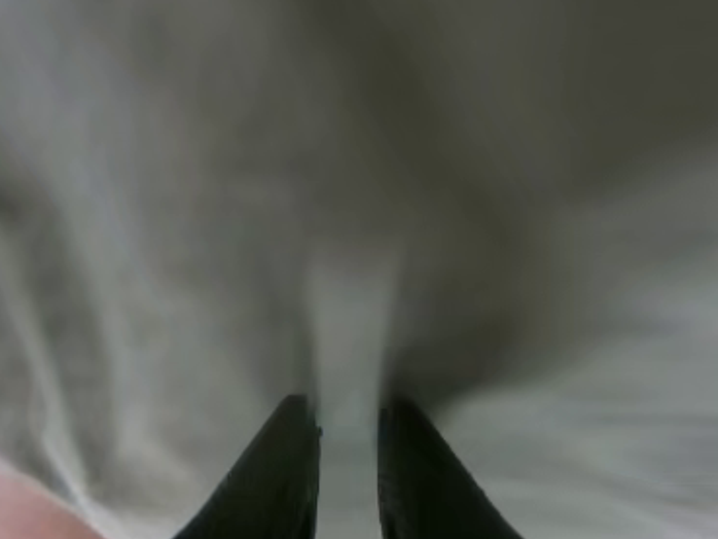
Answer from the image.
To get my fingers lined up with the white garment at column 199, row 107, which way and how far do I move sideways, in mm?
23 millimetres left, more or less.

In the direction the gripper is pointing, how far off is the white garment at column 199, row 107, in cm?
Looks like 2.4 centimetres.

